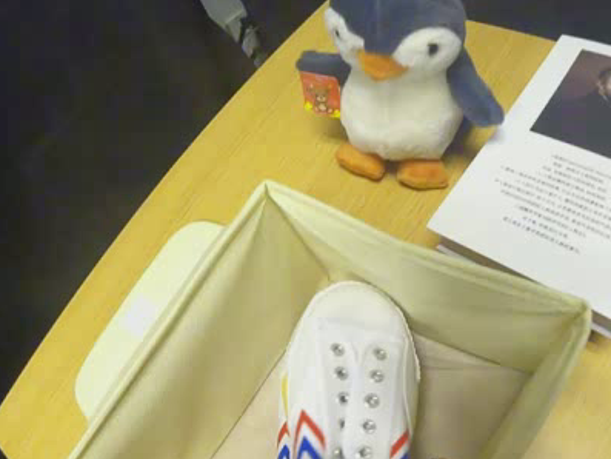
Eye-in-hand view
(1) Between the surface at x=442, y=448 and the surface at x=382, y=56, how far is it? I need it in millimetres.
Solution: Best guess: 325 mm.
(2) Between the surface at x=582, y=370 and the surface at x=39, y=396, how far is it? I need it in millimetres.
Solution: Best guess: 539 mm.
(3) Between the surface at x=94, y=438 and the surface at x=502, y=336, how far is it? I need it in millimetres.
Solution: Best guess: 251 mm.
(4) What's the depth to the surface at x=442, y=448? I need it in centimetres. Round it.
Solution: Its depth is about 32 cm.
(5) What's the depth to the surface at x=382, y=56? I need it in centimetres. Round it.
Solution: 34 cm, roughly.
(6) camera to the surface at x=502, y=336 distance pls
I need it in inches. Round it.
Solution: Roughly 11 in from the viewpoint.
